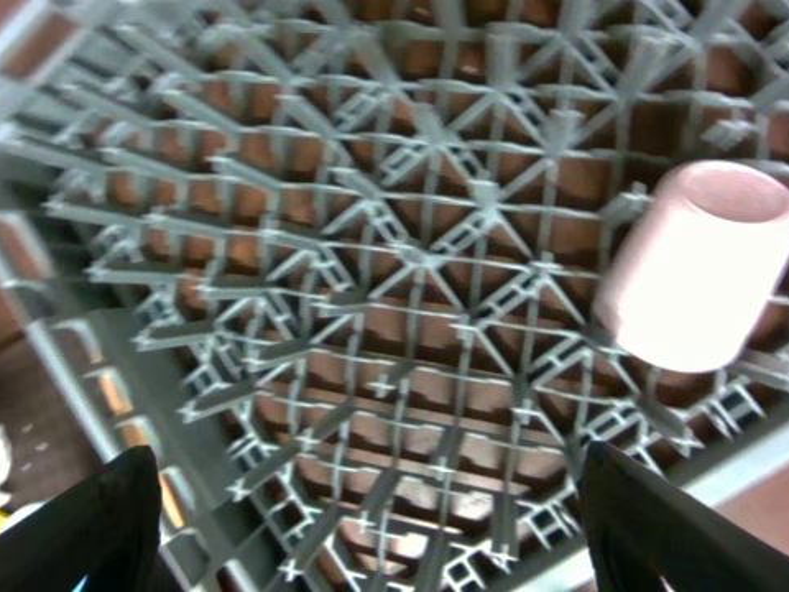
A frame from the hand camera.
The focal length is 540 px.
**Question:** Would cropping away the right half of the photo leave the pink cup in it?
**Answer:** No

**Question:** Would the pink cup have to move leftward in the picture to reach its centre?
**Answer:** Yes

